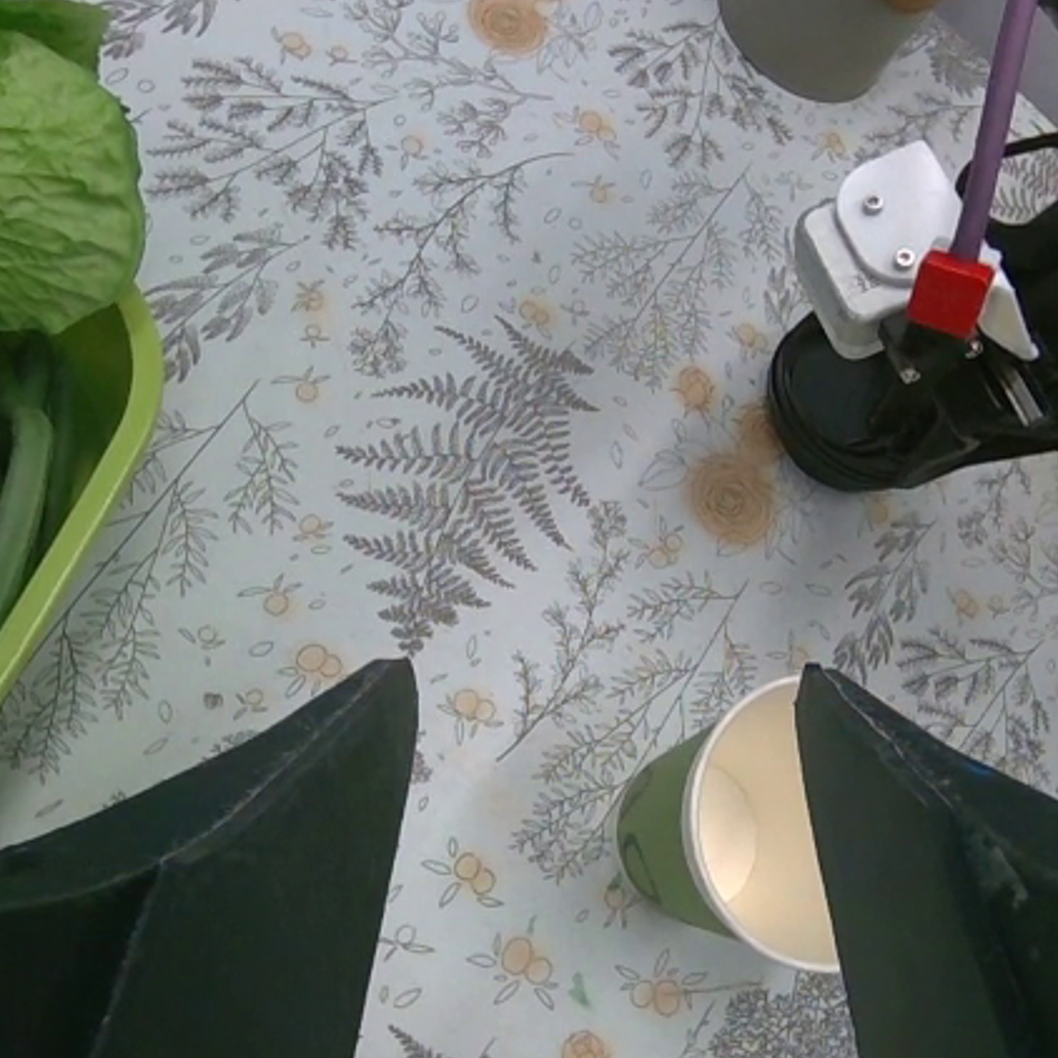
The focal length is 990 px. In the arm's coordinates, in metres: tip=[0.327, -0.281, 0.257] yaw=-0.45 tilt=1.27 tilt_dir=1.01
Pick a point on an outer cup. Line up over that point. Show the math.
Outer cup: pixel (748, 883)
Spot straight below the gripper: (384, 836)
Gap right in the image: about 0.142 m
Gap up in the image: about -0.013 m
Image right, in the arm's axes = (cos(yaw), sin(yaw)) = (cos(-0.45), sin(-0.45)) = (0.900, -0.435)
Image up, in the arm's axes = (-sin(yaw), cos(yaw)) = (0.435, 0.900)
Move = gap right * image right + gap up * image up = 0.142 * (0.900, -0.435) + (-0.013) * (0.435, 0.900) = (0.122, -0.073) m
Goal = tip + move = (0.327, -0.281) + (0.122, -0.073) = (0.449, -0.354) m
Length of the move = sqrt(0.122^2 + (-0.073)^2) = 0.142 m
Lined up to begin with (within 0.02 m)? 0.142 >= 0.02, so no
